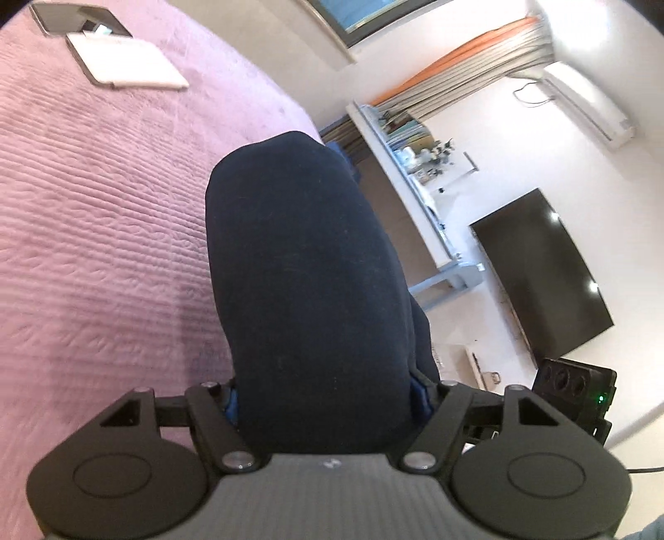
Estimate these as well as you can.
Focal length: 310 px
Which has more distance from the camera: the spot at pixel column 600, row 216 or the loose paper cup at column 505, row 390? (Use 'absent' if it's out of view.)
absent
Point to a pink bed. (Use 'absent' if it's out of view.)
column 103, row 216
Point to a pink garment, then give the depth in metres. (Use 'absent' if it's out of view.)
absent
